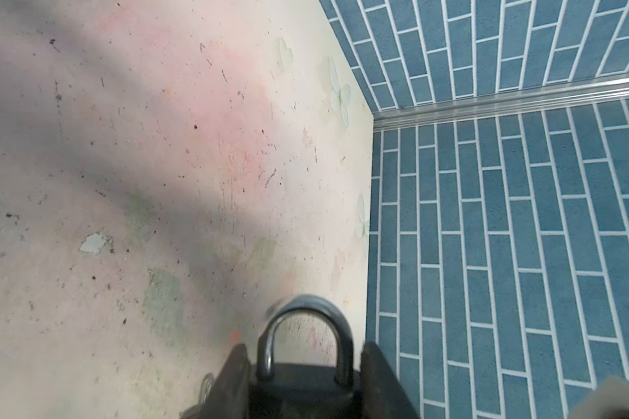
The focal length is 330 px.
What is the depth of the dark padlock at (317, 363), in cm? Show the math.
True span ≈ 2.6 cm
Opposite edges: (257, 363), (353, 364)
Span in pixels = √((353 − 257)² + (364 − 363)²) = 96 px
Depth = focal length × true span ÷ span in pixels = 330 × 2.6 ÷ 96 = 8.9 cm
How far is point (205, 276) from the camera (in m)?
0.254
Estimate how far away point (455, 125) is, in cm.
74.3
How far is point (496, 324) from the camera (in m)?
0.573
